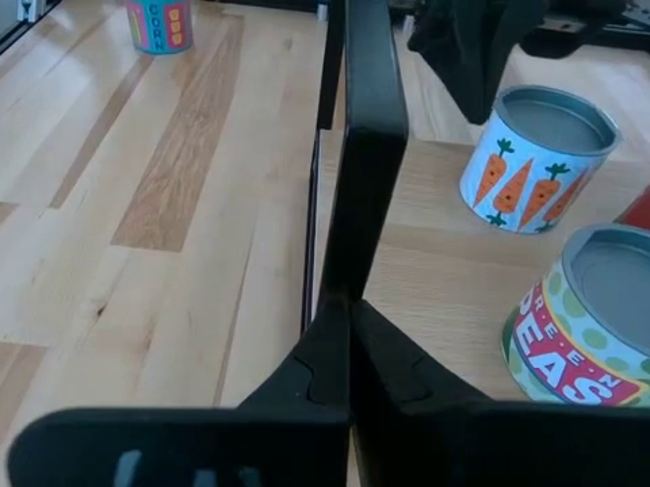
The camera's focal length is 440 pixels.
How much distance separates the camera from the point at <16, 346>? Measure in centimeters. Around 22.2 centimeters.
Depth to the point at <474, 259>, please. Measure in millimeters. I'd say 247 millimeters.
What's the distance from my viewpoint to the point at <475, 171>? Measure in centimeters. Close to 26.2 centimeters.
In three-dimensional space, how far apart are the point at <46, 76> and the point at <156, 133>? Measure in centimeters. About 14.0 centimeters apart.
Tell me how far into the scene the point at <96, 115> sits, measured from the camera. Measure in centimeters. I'd say 36.3 centimeters.
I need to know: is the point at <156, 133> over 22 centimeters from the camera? yes
